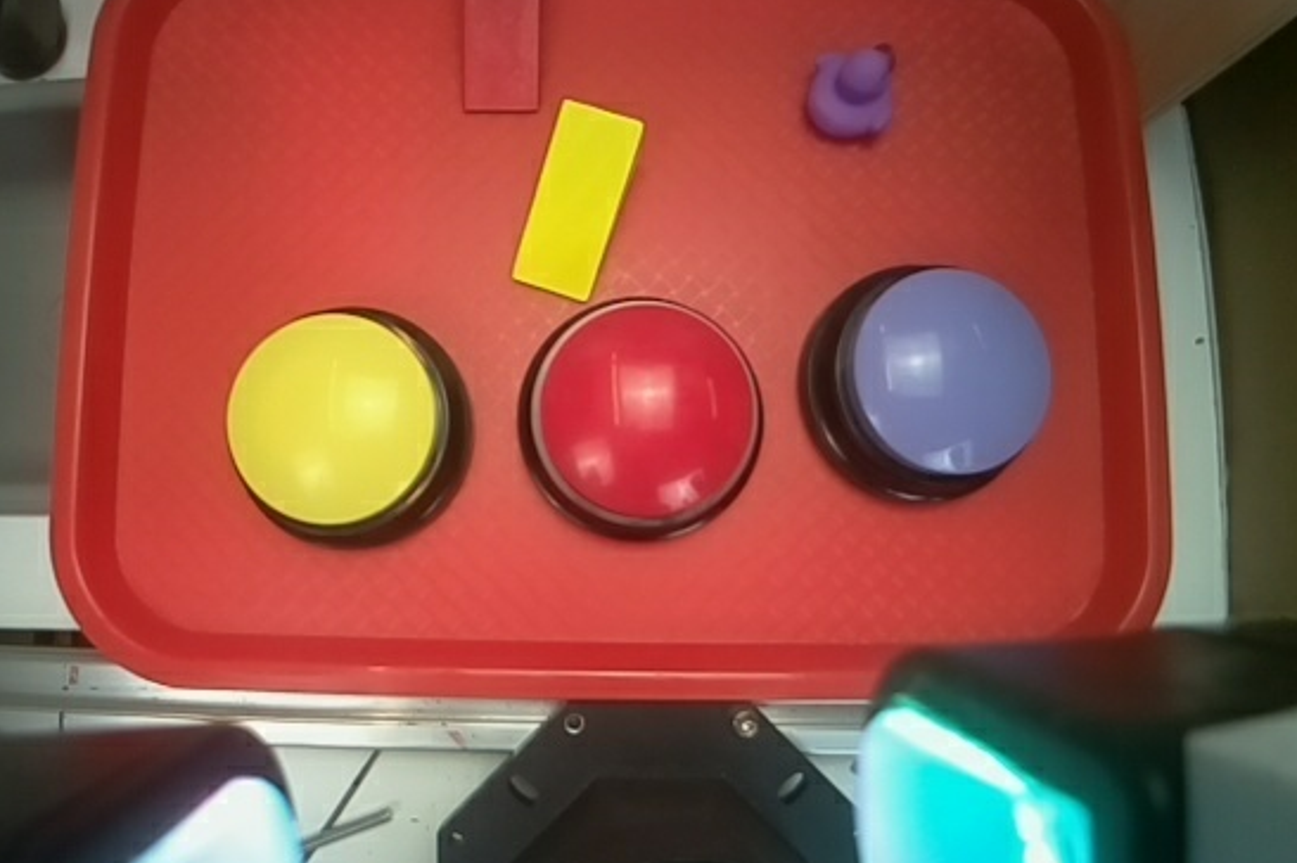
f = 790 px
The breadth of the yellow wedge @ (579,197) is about 3.1 centimeters.
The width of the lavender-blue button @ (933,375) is 7.5 centimeters.
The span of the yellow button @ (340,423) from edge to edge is 7.3 centimeters.
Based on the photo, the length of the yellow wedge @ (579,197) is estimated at 6.7 centimeters.
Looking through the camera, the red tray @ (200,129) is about 29.8 centimeters away.
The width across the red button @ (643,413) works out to 8.0 centimeters.
